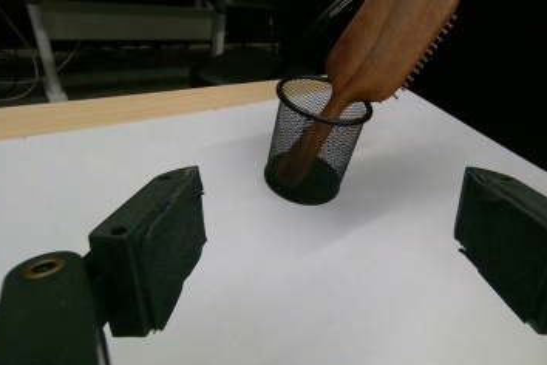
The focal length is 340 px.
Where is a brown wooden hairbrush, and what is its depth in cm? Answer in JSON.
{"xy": [390, 36], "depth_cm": 30.6}
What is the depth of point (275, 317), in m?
0.24
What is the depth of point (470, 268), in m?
0.32
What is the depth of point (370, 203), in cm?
36.2
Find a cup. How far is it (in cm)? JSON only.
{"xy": [303, 90], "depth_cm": 33.6}
